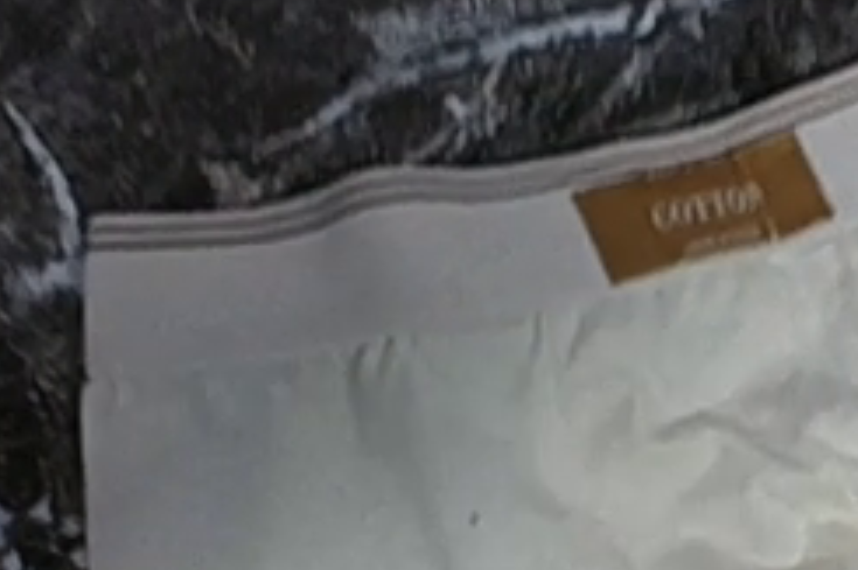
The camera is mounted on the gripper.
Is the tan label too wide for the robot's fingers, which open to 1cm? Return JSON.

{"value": true}

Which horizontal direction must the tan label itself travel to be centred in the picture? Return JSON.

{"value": "left"}

